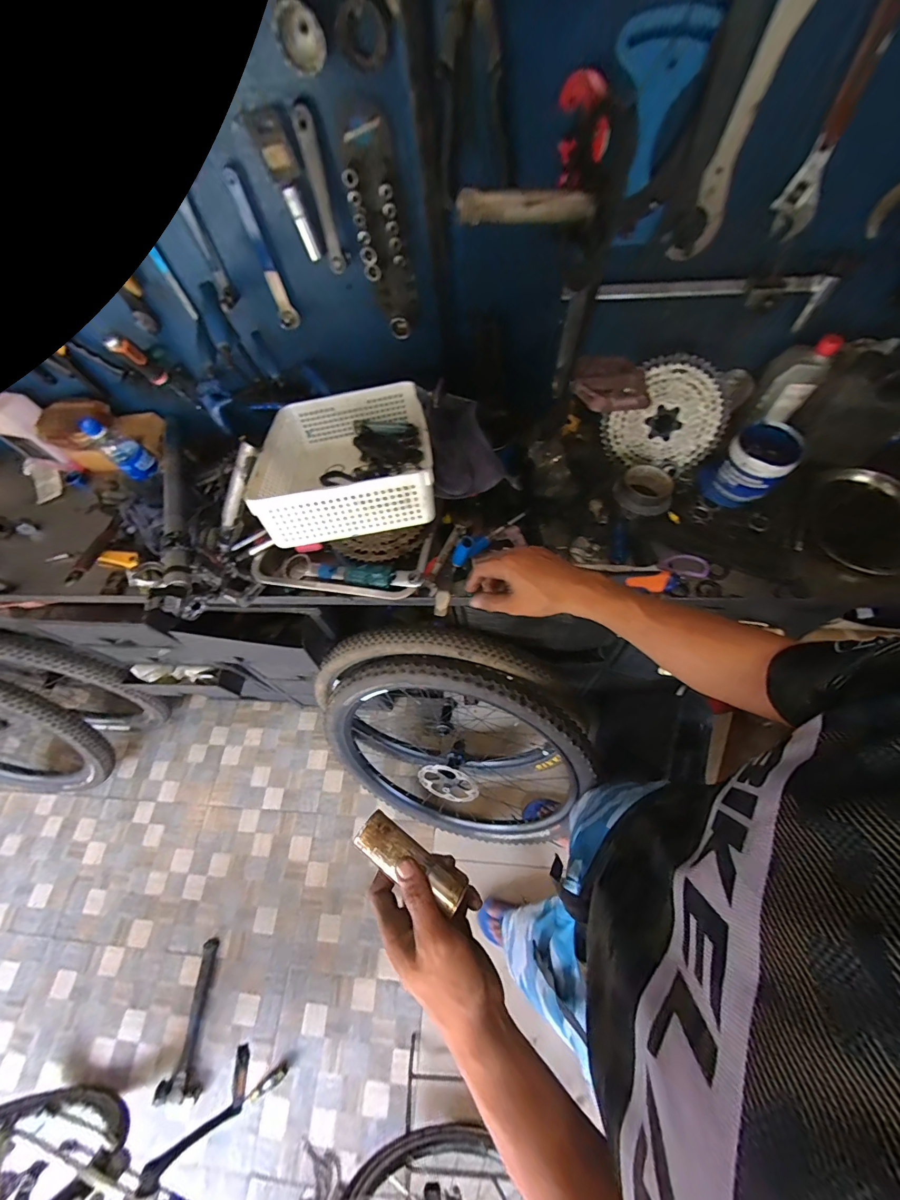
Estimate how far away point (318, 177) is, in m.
0.544
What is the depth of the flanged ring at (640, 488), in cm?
74.6
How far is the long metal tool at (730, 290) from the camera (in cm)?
64.9
